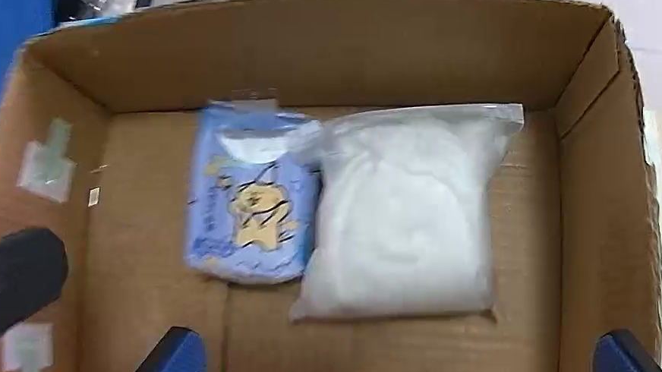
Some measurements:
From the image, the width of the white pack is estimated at 83 mm.
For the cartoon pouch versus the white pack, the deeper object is the cartoon pouch.
